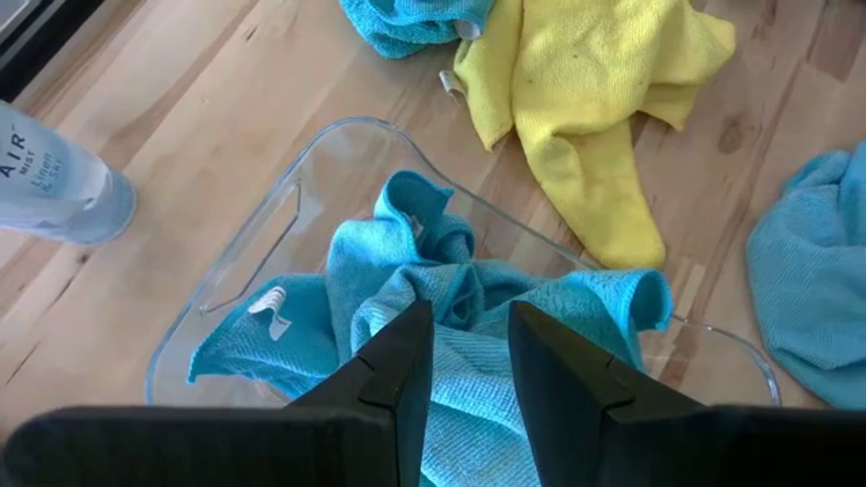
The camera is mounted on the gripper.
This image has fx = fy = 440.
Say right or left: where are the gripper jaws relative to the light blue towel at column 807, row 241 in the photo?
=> Left
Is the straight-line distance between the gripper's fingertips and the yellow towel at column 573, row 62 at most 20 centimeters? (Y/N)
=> N
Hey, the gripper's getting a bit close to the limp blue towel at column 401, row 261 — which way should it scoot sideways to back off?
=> Right
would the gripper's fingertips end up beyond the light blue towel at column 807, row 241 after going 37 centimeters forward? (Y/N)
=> Y
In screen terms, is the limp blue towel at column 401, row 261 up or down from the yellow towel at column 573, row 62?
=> Down
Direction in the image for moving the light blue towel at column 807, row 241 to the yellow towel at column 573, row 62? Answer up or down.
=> Up
